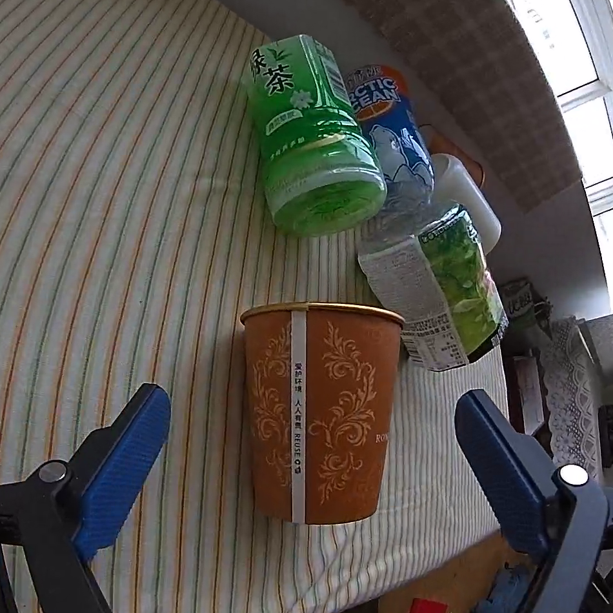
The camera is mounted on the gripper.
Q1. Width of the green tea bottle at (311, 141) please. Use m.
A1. ~0.055 m

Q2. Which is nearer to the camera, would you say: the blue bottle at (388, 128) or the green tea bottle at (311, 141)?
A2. the green tea bottle

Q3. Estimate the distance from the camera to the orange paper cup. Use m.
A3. ~0.134 m

